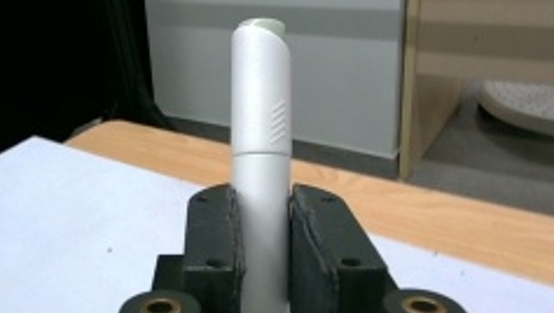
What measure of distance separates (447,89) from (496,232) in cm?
142.1

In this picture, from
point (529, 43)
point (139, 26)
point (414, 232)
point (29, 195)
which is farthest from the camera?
point (139, 26)

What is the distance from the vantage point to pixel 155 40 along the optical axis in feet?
5.56

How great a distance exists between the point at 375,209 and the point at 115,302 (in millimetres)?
203

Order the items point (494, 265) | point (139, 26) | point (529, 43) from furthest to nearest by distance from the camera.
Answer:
point (139, 26) > point (529, 43) > point (494, 265)

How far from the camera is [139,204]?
0.38m

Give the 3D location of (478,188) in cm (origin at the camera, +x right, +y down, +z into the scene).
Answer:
(54.9, 9.0, 147.0)

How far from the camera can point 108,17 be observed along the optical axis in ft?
4.15

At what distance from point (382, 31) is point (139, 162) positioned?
39.68 inches

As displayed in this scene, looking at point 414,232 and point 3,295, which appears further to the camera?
point 414,232

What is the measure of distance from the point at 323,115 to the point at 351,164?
0.562 feet

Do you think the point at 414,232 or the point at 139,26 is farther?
the point at 139,26

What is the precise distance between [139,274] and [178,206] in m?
0.07

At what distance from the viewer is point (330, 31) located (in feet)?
4.61

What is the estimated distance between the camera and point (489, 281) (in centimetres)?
28.7

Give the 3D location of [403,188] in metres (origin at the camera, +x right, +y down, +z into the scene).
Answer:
(0.098, 0.026, 0.414)

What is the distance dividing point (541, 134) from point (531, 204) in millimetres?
402

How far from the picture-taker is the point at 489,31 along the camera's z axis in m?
1.24

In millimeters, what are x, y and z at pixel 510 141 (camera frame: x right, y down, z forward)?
(719, -43, 1675)

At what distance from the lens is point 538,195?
1.42 meters

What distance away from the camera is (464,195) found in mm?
1446

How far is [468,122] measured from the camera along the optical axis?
1813mm

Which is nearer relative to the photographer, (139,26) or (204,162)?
(204,162)
